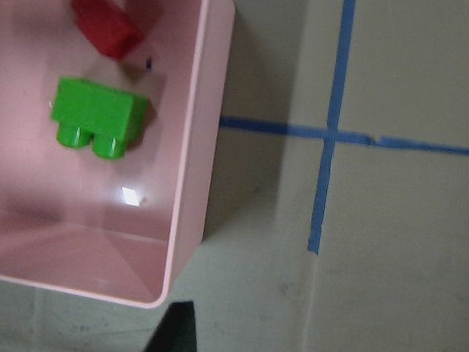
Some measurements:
What movement along the gripper's own three axes takes its tips to the green block?
Answer: 6.6 in to the left, 2.3 in up and 8.5 in forward
